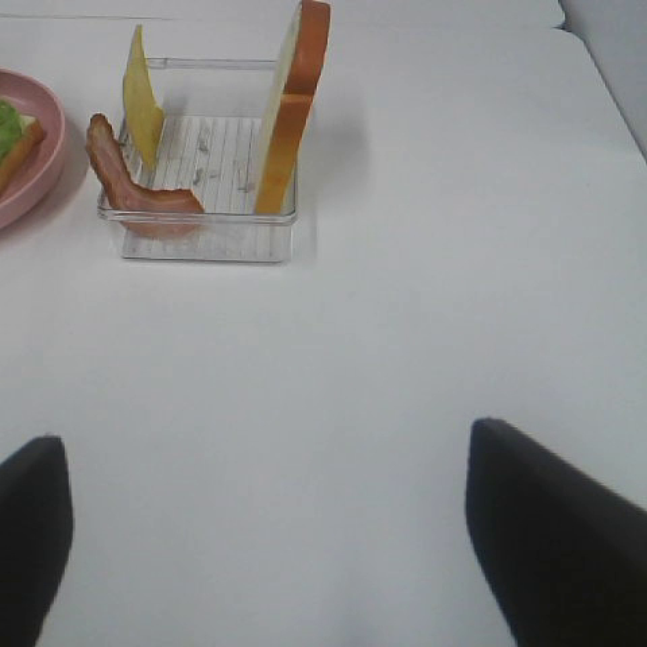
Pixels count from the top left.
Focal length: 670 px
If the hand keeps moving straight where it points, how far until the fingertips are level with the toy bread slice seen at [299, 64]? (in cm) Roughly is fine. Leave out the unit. 33
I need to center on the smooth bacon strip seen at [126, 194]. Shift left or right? left
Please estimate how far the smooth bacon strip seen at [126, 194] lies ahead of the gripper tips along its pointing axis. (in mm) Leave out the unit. 345
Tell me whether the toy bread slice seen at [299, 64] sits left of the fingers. no
